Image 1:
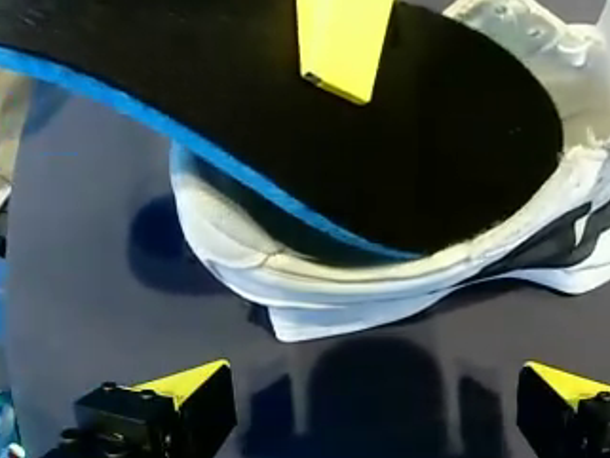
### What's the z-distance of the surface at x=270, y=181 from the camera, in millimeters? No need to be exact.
82

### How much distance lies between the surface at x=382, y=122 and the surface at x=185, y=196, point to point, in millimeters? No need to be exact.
53

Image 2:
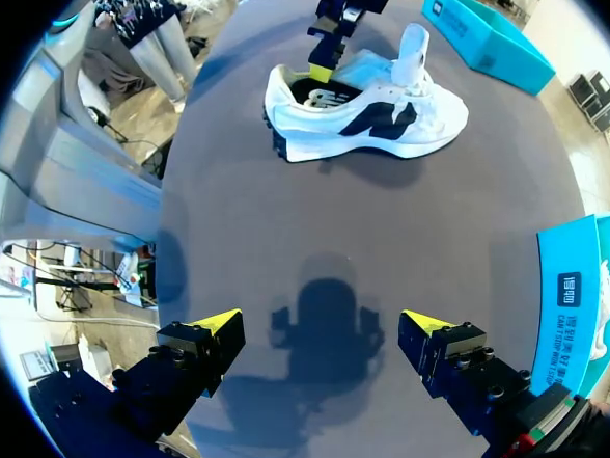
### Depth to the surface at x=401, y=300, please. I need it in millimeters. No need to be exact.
235

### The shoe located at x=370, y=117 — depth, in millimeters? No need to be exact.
211

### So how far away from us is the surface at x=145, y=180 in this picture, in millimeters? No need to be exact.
558

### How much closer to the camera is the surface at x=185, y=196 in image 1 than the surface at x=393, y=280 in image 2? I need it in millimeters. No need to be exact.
141

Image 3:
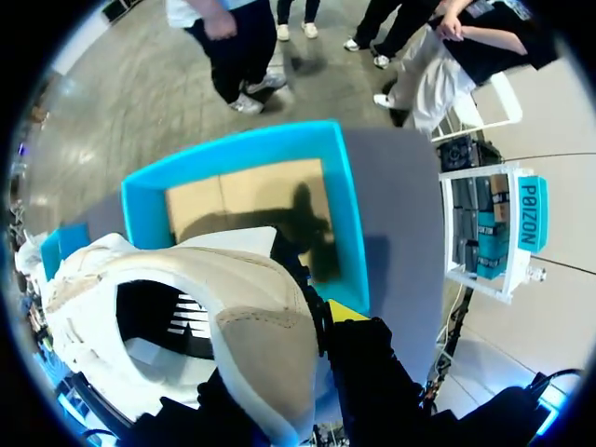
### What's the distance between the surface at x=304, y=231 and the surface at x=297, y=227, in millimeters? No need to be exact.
15

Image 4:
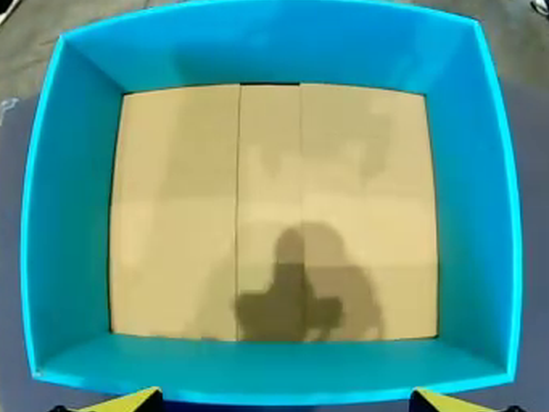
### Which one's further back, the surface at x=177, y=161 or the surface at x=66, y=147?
surface at x=177, y=161

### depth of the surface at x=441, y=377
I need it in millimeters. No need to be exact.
195

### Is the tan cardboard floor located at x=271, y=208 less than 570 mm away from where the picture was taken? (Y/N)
Y

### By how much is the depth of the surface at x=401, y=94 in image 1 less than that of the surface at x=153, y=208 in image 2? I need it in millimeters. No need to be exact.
503

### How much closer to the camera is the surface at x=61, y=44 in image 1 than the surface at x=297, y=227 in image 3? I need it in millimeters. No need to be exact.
335

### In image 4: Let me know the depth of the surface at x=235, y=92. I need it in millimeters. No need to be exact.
369

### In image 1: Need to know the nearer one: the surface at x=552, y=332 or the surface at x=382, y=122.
surface at x=382, y=122

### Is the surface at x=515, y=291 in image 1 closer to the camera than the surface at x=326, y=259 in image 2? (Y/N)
Y

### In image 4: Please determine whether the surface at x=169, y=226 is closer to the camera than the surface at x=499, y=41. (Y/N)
Y

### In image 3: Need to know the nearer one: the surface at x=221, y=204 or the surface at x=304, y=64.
surface at x=221, y=204

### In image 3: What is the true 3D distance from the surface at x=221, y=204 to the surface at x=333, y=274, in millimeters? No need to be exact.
281

